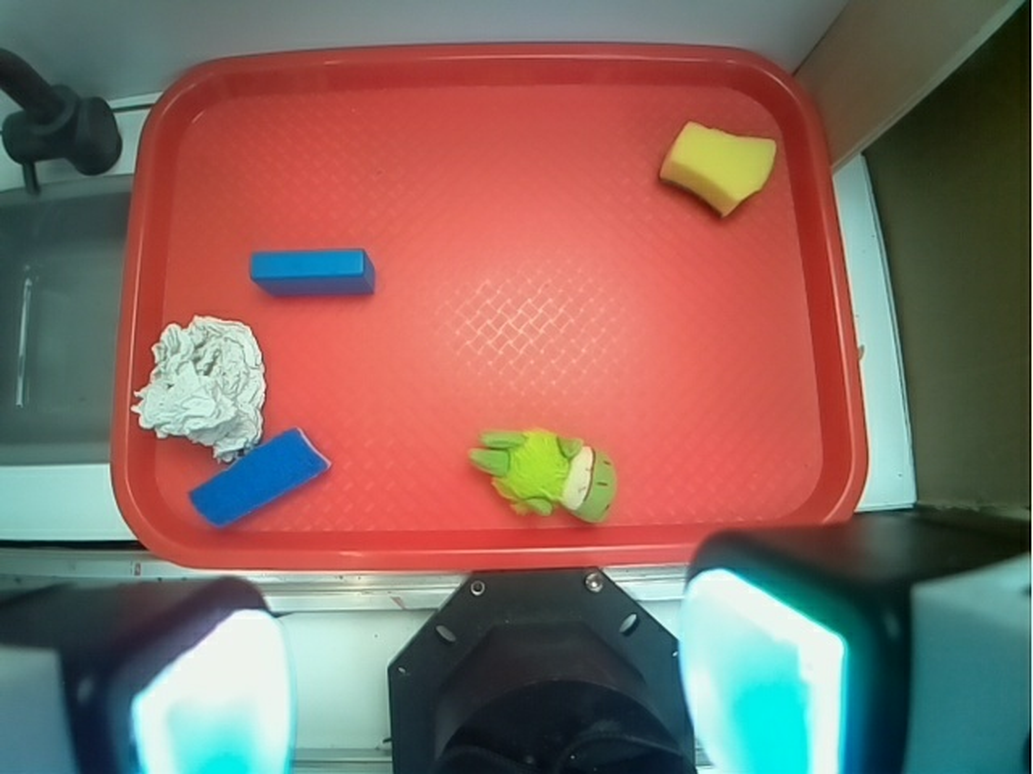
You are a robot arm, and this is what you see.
Prompt: Compared to 1 cm, is the blue block at 284,463 wider? Write 1 for yes and 0 for no.
Response: 1

Prompt: Tell me the actual length of the blue block at 284,463. (in centimetres) Just the number.
Response: 6.9

Prompt: The blue block at 284,463 — depth in centimetres? Just the number.
Response: 27.0

